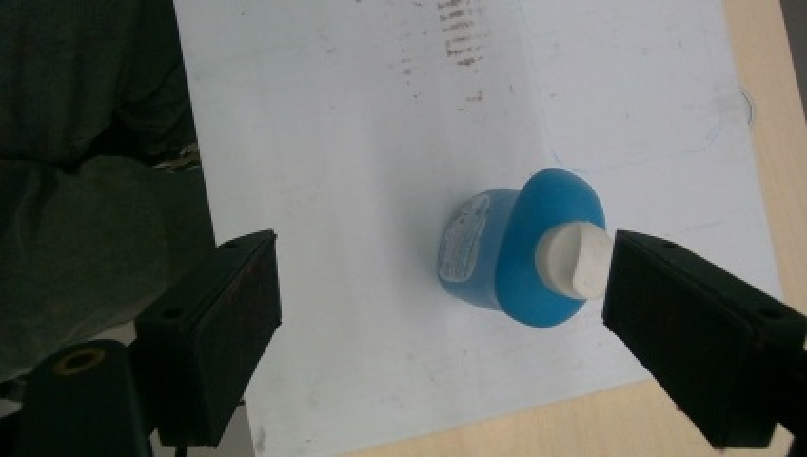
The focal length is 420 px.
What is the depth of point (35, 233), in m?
0.416
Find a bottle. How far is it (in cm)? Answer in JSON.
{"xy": [526, 244], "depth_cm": 19.3}
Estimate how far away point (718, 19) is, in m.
0.402
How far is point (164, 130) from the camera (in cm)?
56.3
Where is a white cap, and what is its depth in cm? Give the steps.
Position in the image: (575, 246)
Edges: (573, 223), (573, 298)
Size in the image = 298 - 223 = 75 px
True size ~ 3.1 cm
Depth = focal length * true size / size in the image = 420 * 3.1 / 75 = 17.4 cm
